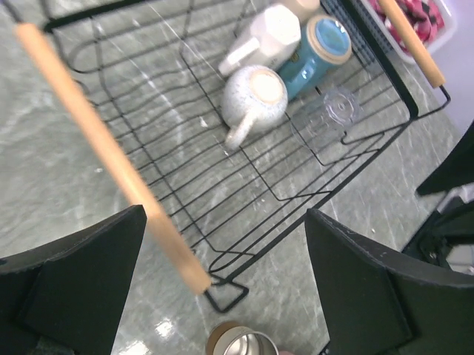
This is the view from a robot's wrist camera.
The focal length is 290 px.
[INFO] the tan cup located at (300, 10) distance from the blue mug located at (324, 48): 3.1 inches
[INFO] the white mug located at (254, 103) width across: 4.1 inches
